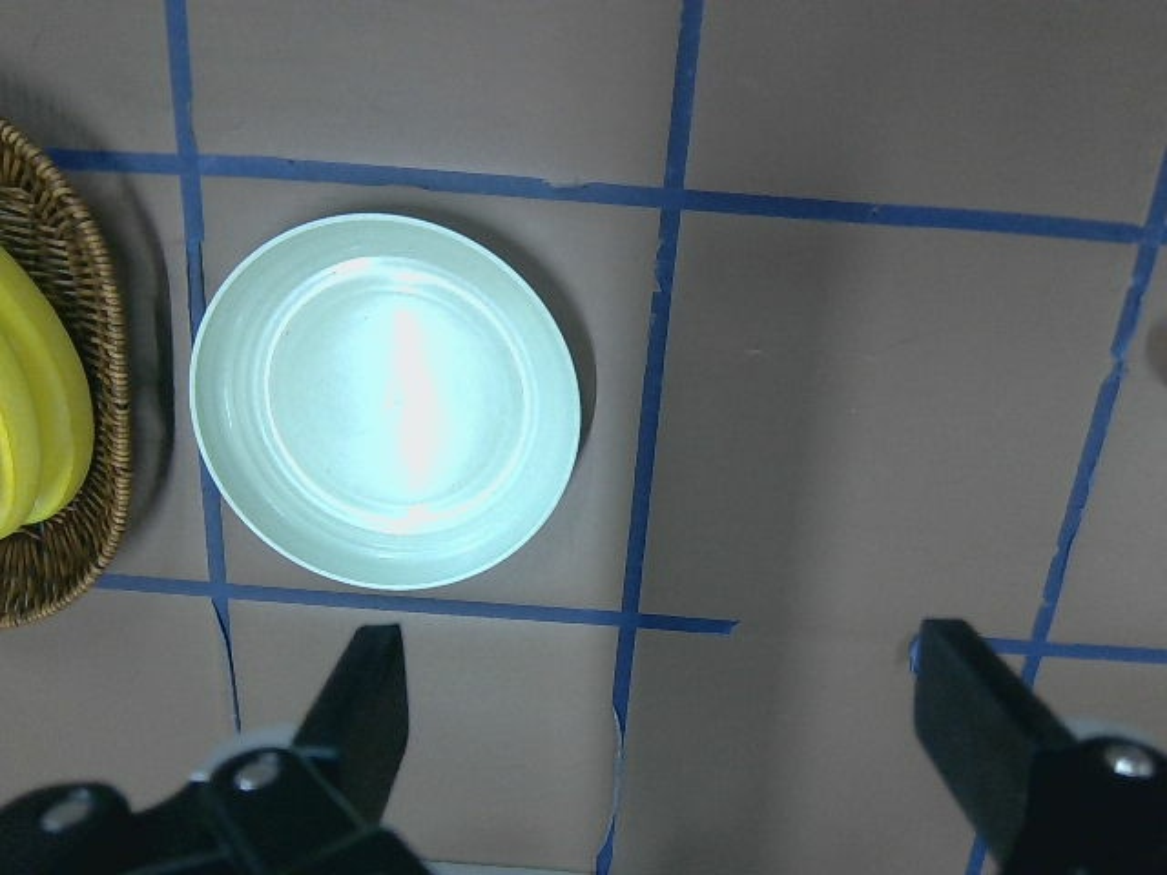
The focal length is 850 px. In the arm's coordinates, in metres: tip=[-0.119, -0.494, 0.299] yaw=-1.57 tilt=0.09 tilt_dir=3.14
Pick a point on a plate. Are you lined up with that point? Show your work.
Plate: at (387, 391)
Going straight down, the gripper lands at: (632, 345)
Error right in the image ~ -0.127 m
Error up in the image ~ -0.021 m
Image right, in the arm's axes = (cos(yaw), sin(yaw)) = (cos(-1.57), sin(-1.57)) = (0.001, -1.000)
Image up, in the arm's axes = (-sin(yaw), cos(yaw)) = (1.000, 0.001)
Move = error right * image right + error up * image up = -0.127 * (0.001, -1.000) + (-0.021) * (1.000, 0.001) = (-0.021, 0.127) m
New position = tip + move = (-0.119, -0.494) + (-0.021, 0.127) = (-0.140, -0.367) m
Distance to move = sqrt((-0.021)**2 + 0.127**2) = 0.129 m
Lined up (within 0.02 m)? 0.129 >= 0.02, so no
